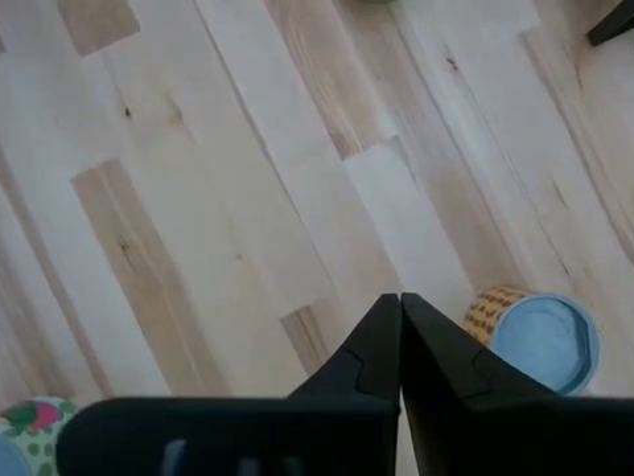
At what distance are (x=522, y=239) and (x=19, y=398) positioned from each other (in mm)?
374

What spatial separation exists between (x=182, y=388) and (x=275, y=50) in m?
0.249

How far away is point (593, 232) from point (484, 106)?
0.121m

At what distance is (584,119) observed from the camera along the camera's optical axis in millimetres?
293

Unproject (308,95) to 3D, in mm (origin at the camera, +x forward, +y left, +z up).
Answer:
(308, 5, 102)

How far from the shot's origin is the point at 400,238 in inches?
11.82

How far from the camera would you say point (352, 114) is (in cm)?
30.5

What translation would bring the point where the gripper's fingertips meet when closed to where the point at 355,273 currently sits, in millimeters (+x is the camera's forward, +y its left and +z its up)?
(195, -7, -5)

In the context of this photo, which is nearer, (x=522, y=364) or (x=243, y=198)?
(x=522, y=364)

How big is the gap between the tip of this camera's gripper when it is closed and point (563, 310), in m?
0.183

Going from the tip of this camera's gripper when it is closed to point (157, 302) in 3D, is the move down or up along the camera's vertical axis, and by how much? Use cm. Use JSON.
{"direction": "down", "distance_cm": 2.6}

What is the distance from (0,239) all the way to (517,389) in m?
0.364

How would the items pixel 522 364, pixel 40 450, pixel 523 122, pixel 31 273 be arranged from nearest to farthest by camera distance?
1. pixel 522 364
2. pixel 40 450
3. pixel 523 122
4. pixel 31 273

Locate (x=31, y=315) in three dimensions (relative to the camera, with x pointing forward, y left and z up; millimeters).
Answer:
(318, 200, -54)

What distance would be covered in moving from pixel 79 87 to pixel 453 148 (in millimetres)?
271

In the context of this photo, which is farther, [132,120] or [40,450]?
[132,120]

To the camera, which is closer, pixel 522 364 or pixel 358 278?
pixel 522 364

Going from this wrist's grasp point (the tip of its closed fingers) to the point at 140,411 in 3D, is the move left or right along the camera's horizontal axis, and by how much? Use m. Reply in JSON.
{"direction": "left", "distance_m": 0.035}

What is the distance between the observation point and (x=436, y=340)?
0.244 ft

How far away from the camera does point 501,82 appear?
29.8 cm

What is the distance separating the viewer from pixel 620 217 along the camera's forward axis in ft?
0.947

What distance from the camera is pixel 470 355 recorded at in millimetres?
68

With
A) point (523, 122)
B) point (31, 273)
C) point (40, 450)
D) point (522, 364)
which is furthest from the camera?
point (31, 273)

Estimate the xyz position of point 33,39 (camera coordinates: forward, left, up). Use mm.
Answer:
(323, 201, 142)

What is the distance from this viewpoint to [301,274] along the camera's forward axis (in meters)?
0.305

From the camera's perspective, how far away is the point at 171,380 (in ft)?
1.015
